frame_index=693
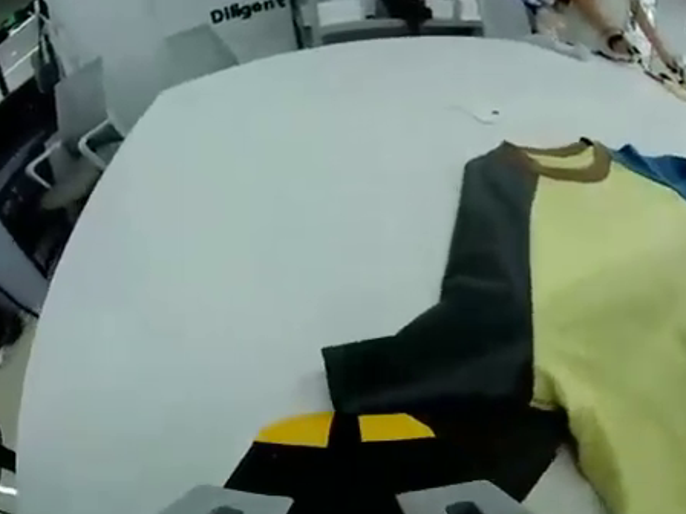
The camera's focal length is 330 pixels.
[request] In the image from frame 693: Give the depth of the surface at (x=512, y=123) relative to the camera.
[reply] 11.9 inches
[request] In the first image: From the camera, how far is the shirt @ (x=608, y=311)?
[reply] 5.2 inches
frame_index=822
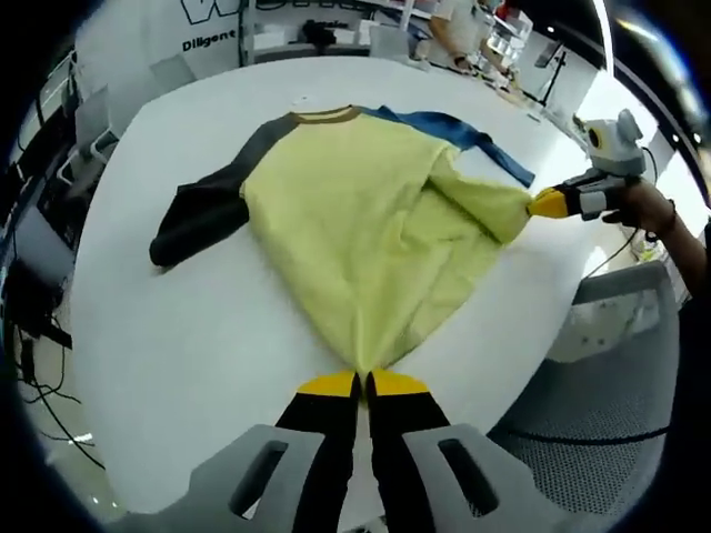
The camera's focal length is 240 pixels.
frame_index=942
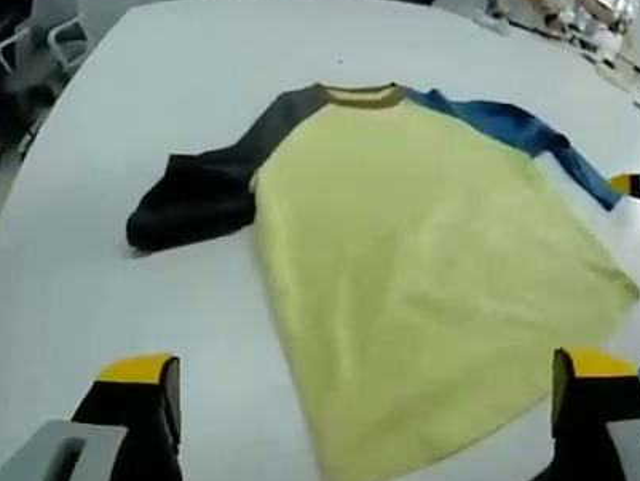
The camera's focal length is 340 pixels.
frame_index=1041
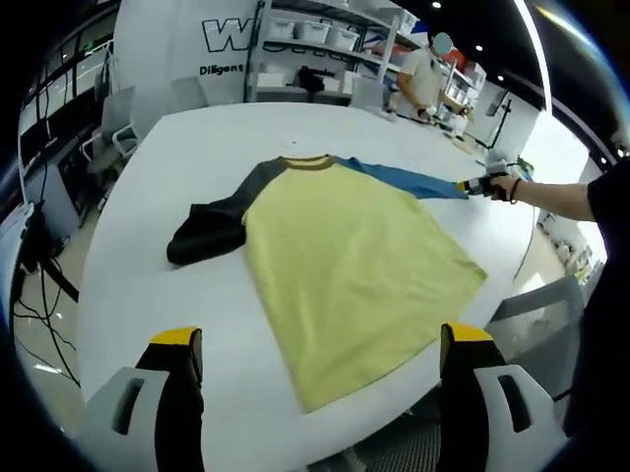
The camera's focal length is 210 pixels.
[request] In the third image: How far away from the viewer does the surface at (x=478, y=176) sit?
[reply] 13.6 inches
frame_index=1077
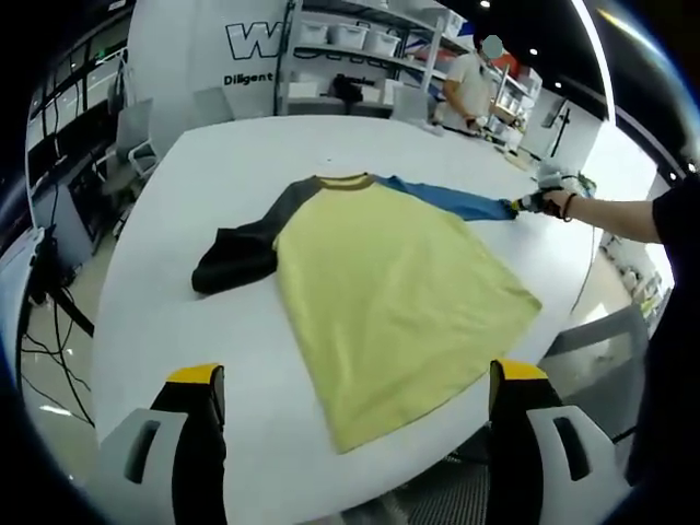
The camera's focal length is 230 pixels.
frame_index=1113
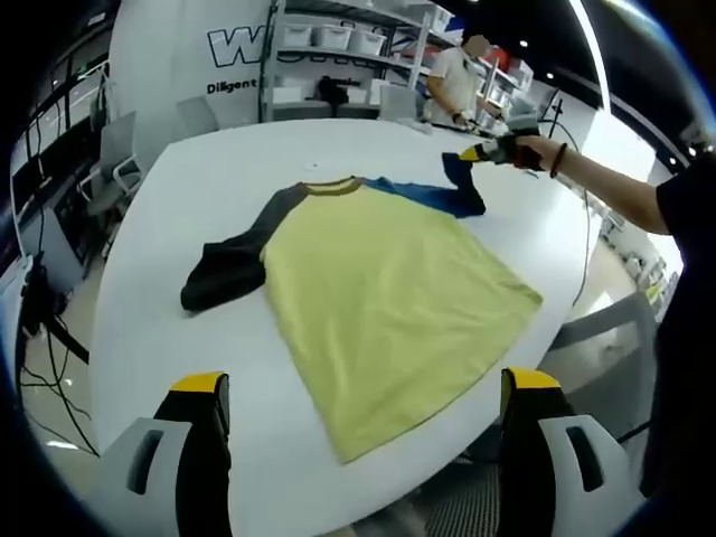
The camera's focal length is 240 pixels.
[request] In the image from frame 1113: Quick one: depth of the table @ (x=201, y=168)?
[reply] 18.8 inches
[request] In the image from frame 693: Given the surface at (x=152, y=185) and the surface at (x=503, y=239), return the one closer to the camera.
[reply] the surface at (x=503, y=239)
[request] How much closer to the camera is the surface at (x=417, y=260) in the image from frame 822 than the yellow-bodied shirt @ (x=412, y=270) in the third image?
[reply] 2.5 inches
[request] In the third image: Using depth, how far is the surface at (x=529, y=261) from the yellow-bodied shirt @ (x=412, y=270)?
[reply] 4.9 inches
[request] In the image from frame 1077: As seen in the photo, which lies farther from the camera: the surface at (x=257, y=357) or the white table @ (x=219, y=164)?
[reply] the white table @ (x=219, y=164)
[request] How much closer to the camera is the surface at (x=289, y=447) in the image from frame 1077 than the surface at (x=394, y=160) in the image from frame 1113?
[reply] 19.4 inches
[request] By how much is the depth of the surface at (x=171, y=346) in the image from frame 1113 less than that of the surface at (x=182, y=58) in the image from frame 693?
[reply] 41.9 inches
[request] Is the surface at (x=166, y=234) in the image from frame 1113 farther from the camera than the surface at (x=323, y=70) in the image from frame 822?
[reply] no
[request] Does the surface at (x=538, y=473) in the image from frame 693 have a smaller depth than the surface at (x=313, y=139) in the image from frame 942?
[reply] yes
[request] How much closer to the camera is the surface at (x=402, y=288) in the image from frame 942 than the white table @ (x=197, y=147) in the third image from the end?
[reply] 7.5 inches
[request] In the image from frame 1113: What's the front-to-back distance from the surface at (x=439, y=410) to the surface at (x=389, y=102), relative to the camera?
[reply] 64.9 inches
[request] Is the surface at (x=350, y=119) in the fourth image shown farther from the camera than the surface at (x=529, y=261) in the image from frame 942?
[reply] yes
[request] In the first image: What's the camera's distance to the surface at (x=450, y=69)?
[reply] 18.4 inches
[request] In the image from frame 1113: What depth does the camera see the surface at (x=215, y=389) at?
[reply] 3.1 inches
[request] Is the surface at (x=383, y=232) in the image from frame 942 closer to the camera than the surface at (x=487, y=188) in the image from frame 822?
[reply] no
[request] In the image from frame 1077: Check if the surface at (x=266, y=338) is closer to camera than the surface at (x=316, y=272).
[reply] yes
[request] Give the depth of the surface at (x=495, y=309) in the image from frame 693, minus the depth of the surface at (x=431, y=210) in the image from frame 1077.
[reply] -11.8 inches
